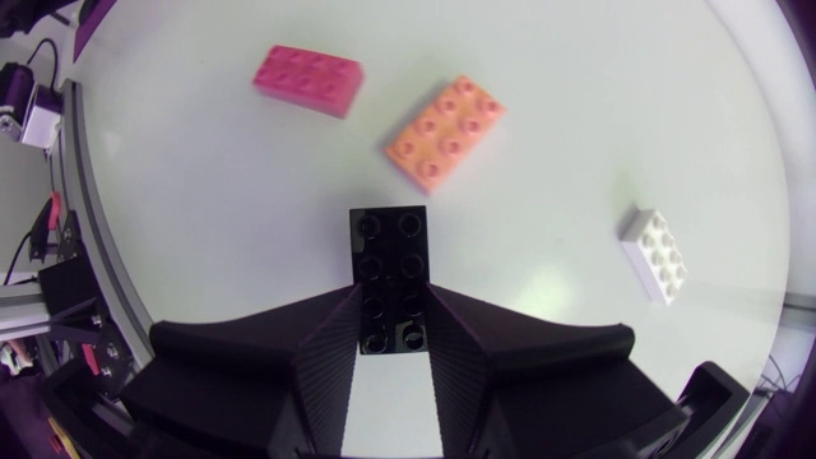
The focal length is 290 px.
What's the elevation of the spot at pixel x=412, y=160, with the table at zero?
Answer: 2 centimeters
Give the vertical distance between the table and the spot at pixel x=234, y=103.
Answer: 0 centimeters
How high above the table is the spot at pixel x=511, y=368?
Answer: 12 centimeters
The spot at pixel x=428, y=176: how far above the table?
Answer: 2 centimeters
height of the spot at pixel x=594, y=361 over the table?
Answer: 12 centimeters
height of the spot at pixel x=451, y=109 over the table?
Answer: 2 centimeters
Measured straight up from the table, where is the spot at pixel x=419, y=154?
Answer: 2 centimeters
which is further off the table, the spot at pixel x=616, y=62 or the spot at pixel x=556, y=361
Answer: the spot at pixel x=556, y=361
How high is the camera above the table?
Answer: 16 centimeters
